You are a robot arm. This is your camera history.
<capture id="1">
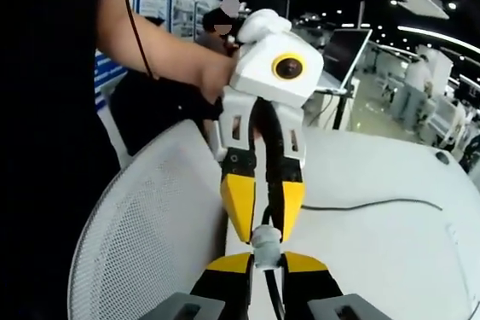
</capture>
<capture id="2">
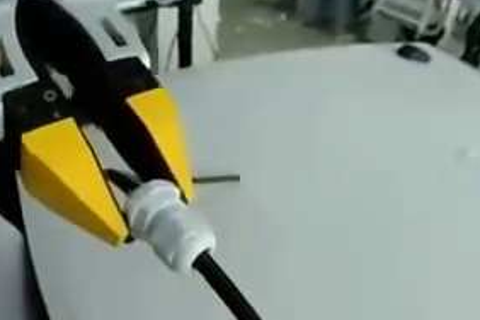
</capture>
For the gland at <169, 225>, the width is 1.9 centimeters.
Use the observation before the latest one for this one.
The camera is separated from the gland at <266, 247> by 11.0 centimeters.
